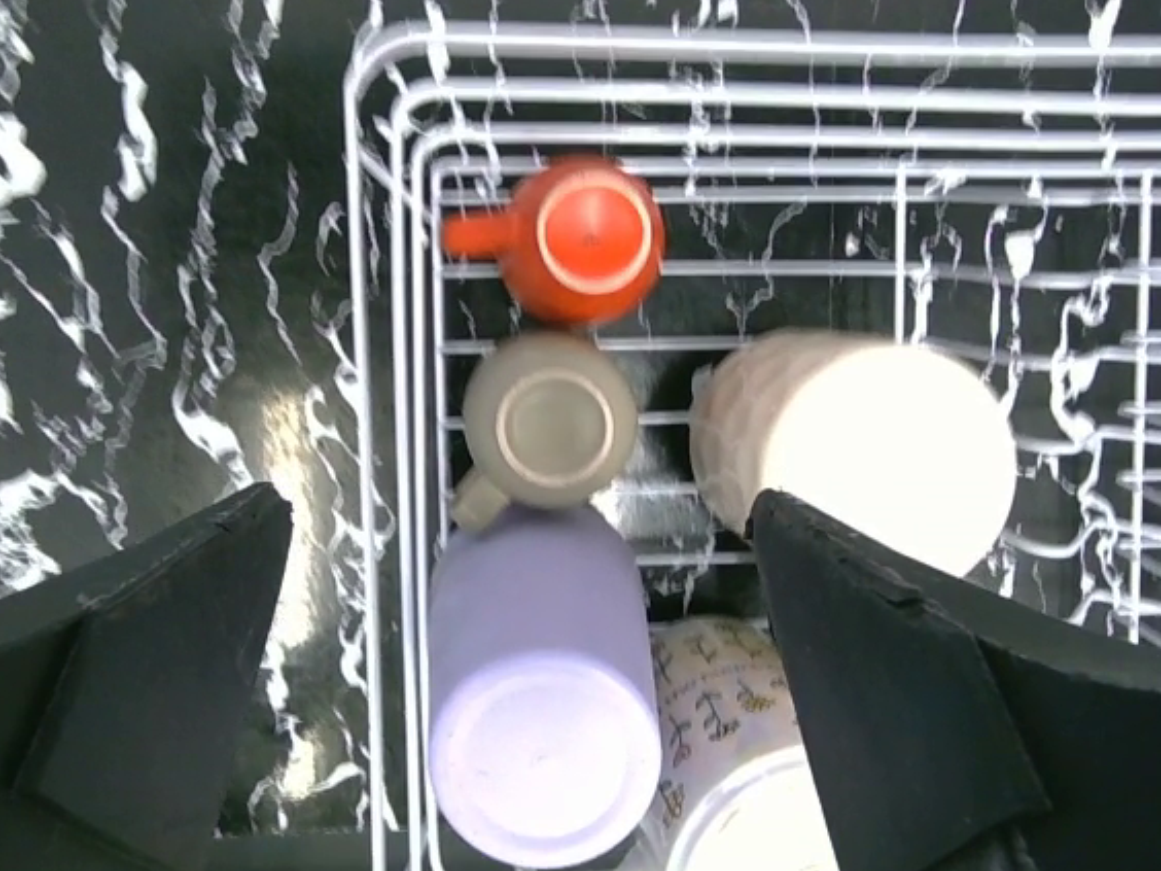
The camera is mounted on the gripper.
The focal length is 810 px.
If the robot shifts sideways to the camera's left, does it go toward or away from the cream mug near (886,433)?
away from

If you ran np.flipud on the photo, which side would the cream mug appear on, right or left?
right

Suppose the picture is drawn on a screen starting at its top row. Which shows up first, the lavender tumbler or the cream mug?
the cream mug

